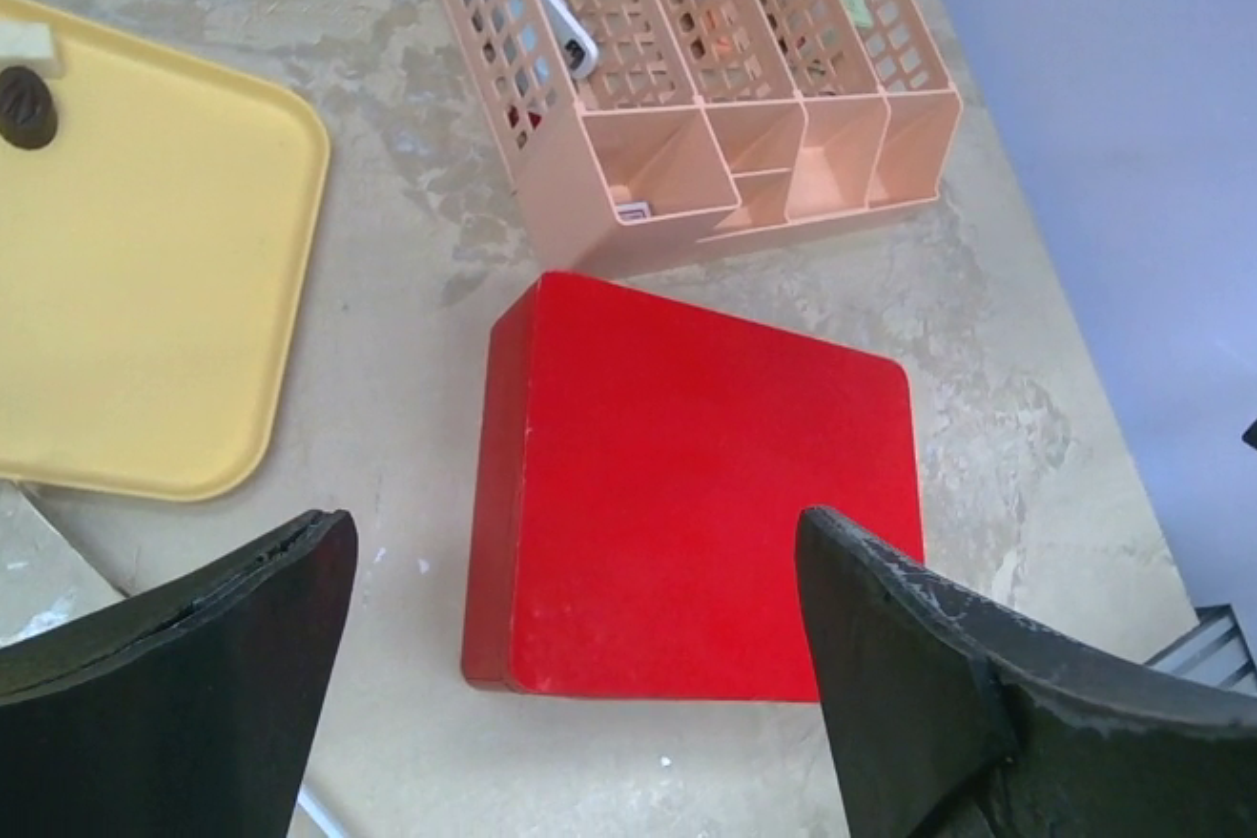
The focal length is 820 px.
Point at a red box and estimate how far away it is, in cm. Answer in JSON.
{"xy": [683, 422], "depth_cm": 41.4}
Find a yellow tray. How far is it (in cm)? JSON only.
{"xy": [111, 245], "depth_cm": 37.5}
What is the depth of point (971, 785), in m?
0.077
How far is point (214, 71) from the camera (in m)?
0.415
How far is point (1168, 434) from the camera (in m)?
0.702
